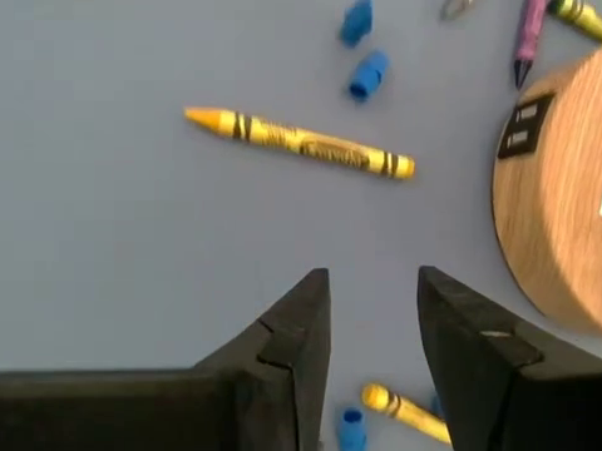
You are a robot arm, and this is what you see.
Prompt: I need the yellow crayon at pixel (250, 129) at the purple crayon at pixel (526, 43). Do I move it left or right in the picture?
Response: right

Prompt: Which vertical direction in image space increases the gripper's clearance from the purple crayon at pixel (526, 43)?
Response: down

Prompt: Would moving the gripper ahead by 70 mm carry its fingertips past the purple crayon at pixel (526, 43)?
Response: no

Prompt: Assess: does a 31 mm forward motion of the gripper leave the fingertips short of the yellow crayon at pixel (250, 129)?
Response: yes

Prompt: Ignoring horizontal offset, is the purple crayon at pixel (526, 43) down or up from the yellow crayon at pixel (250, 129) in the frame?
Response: up

